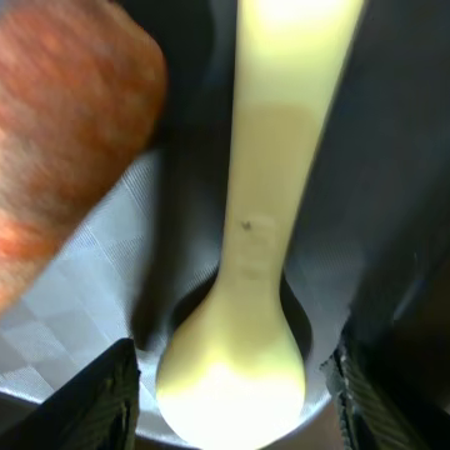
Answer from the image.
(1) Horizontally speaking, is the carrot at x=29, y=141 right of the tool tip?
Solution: no
